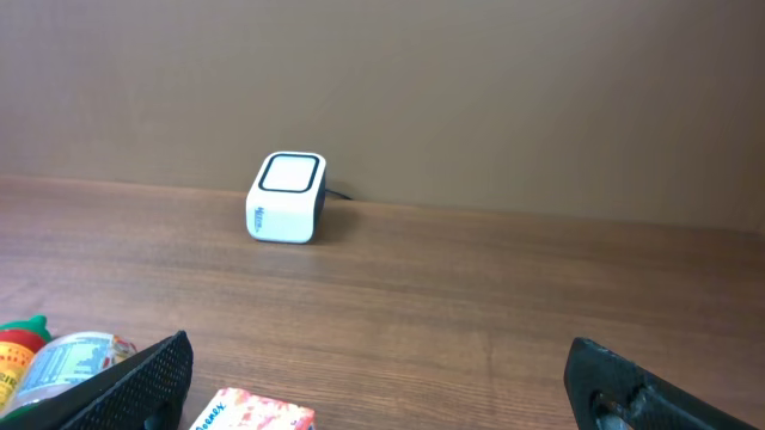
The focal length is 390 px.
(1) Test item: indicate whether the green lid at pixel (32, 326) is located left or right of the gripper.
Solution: To reach the green lid at pixel (32, 326), the hand has to go left.
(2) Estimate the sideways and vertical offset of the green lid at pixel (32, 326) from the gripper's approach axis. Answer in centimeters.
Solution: The sideways and vertical offset from the gripper's axis to the green lid at pixel (32, 326) is 27.7 centimetres to the left and 13.8 centimetres down.
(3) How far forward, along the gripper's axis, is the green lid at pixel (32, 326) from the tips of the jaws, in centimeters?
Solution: For the fingertips to be even with the green lid at pixel (32, 326), the arm must advance 16.7 centimetres.
